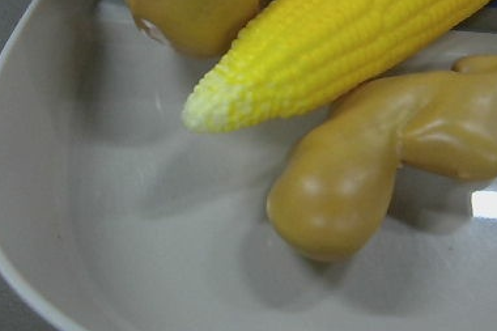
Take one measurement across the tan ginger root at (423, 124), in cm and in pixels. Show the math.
True size ≈ 3.9 cm
Opposite edges: (397, 76), (452, 177)
Size in the image = √((452 - 397)² + (177 - 76)²) = 115 px
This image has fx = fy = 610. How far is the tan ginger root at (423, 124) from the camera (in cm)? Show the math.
Distance = focal length × true size / size in the image = 610 × 3.9 / 115 = 20.7 cm
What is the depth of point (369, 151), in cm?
19.0
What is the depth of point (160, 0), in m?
0.201
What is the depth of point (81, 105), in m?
0.242
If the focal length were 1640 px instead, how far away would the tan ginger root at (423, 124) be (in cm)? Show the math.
Distance = focal length × true size / size in the image = 1640 × 3.9 / 115 = 55.6 cm
